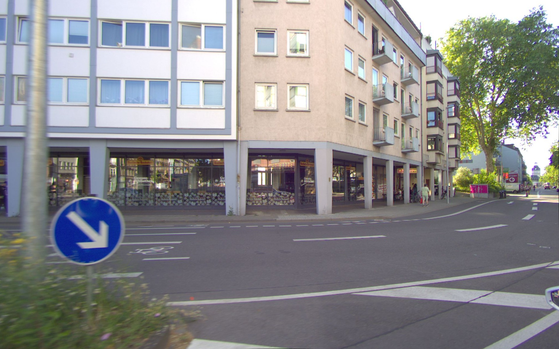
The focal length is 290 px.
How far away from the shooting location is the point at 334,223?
1031 cm

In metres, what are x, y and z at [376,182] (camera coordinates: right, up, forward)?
(9.04, -0.50, 27.39)

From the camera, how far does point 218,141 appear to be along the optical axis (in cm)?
1486

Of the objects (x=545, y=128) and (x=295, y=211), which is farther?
(x=545, y=128)

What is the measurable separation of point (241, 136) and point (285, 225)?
6462mm

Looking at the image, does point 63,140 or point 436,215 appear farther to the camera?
point 63,140

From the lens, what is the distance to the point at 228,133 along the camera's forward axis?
14430 mm

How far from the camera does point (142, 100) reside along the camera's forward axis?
14.2 m

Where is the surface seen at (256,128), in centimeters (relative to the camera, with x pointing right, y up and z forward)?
(-131, 239, 1490)

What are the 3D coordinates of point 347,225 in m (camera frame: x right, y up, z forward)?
(2.21, -1.58, 9.56)

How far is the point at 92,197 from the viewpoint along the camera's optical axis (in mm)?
2646

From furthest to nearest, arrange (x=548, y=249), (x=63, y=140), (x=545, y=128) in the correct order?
(x=545, y=128)
(x=63, y=140)
(x=548, y=249)

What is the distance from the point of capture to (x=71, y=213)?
527 inches

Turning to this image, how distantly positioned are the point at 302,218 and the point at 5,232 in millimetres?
9891

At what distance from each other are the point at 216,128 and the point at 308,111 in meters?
4.82

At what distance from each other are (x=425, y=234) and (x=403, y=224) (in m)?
2.01

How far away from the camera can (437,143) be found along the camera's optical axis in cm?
2969

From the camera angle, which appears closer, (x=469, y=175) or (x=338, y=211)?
(x=338, y=211)

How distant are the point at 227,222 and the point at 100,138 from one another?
856 cm

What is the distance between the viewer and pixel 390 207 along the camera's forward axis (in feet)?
57.3

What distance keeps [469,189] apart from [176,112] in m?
40.4

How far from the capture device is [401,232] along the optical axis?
819 cm

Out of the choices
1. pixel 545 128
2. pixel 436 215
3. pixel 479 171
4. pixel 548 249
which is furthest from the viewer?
pixel 545 128
